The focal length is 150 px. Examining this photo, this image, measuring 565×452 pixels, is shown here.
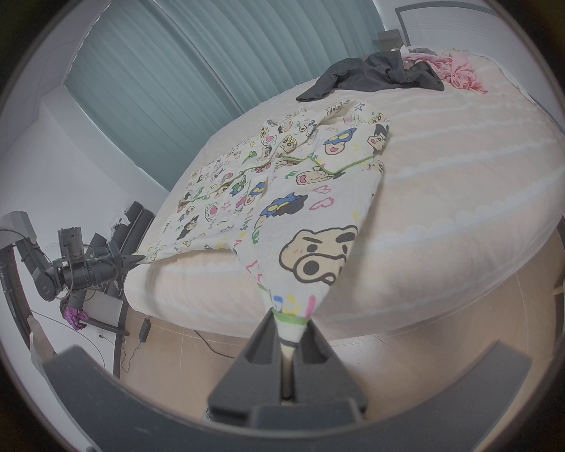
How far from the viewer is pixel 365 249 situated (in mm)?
131

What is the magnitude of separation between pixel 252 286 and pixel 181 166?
2270 millimetres

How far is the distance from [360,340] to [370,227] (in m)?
0.47

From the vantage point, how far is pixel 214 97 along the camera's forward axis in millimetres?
1160

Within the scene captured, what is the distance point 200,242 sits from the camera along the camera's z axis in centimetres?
21.9

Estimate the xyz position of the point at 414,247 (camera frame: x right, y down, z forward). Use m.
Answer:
(0.120, 0.019, 0.110)

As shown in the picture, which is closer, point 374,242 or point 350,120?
point 374,242

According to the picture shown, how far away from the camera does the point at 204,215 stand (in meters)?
0.30

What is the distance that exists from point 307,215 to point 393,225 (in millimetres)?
89

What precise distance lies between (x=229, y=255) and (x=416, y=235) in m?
0.23

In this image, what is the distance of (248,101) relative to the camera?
4.031ft

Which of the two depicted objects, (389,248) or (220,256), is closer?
(389,248)

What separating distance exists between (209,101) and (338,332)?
190.0 centimetres

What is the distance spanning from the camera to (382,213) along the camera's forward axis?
138 millimetres

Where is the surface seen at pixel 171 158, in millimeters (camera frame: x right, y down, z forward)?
(-1462, -895, 1639)

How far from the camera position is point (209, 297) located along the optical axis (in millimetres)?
196

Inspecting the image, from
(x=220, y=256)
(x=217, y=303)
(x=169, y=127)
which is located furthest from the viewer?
(x=169, y=127)

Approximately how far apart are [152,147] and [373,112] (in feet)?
7.65

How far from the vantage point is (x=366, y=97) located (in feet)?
0.98

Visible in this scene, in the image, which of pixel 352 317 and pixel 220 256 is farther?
pixel 220 256

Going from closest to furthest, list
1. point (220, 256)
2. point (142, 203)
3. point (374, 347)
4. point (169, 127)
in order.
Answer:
point (220, 256)
point (374, 347)
point (169, 127)
point (142, 203)

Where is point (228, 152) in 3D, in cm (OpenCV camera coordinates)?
(-19.3, -26.4, 50.0)

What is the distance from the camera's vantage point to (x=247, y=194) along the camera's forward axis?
262mm
